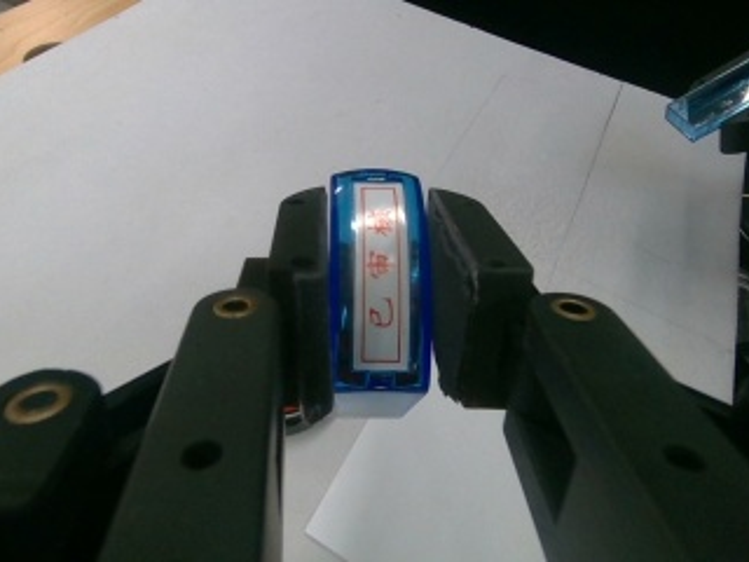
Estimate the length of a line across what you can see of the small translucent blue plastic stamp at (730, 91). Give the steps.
Real size ≈ 2.2 cm
Opposite edges: (720, 73), (742, 110)
Apparent size = √((742 - 720)² + (110 - 73)²) = 43 px
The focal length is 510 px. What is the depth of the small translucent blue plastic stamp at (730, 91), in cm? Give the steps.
Distance = focal length × real size / apparent size = 510 × 2.2 / 43 = 26.1 cm
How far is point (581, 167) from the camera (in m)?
0.37
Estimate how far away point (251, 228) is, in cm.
29.7
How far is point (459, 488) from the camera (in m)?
0.22
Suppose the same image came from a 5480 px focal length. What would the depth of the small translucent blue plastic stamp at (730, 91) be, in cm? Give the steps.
Distance = focal length × real size / apparent size = 5480 × 2.2 / 43 = 280.4 cm
